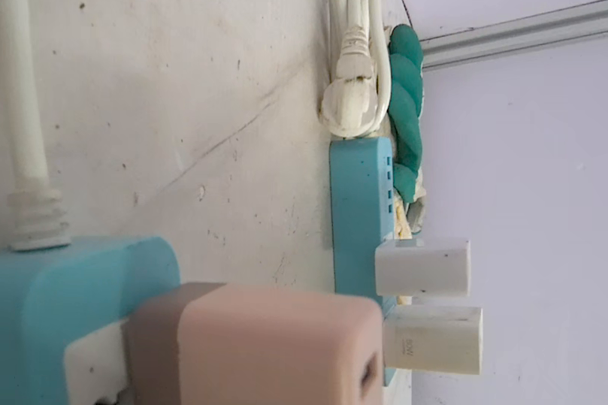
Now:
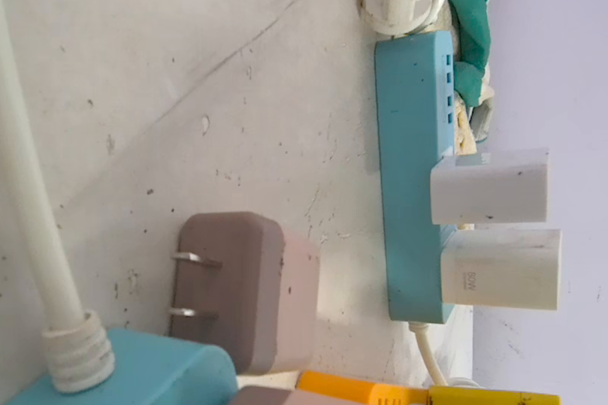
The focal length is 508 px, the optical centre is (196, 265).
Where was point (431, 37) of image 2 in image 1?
[375, 141]
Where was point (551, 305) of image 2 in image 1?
[475, 370]
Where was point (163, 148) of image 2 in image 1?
[171, 207]
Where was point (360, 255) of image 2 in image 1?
hidden
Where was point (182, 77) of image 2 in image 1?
[187, 154]
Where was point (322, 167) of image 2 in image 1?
[287, 238]
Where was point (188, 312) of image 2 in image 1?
hidden
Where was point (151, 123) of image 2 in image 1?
[163, 187]
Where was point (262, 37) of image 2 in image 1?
[245, 129]
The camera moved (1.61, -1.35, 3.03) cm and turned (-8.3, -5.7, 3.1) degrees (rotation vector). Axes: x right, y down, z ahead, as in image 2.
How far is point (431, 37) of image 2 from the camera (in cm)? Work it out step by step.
In image 1: (375, 141)
Lens distortion: small, but non-square pixels can throw off triangulation
Depth ≈ 26.7 cm
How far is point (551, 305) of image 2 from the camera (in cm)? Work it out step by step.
In image 1: (475, 370)
Lens distortion: small, but non-square pixels can throw off triangulation
Depth ≈ 26.8 cm
